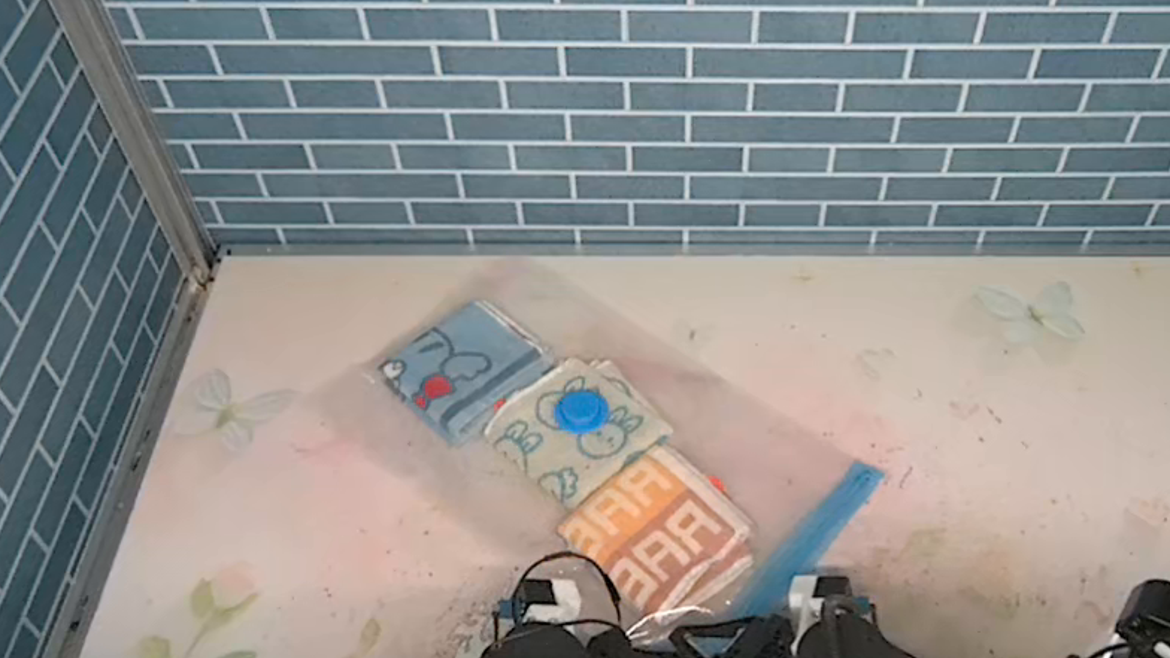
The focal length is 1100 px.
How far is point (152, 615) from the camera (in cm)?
96.0
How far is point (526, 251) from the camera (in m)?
1.244
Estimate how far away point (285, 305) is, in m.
1.189
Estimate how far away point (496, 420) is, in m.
1.062
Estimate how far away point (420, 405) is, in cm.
107.4
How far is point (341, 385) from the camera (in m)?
1.113
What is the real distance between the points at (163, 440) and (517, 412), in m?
0.352
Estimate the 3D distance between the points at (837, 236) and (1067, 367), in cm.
29.1
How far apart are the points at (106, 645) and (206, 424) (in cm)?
23.4
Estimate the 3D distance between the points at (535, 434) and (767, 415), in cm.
23.3
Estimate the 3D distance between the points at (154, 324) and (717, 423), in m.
0.631
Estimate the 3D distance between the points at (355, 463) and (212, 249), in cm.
38.2
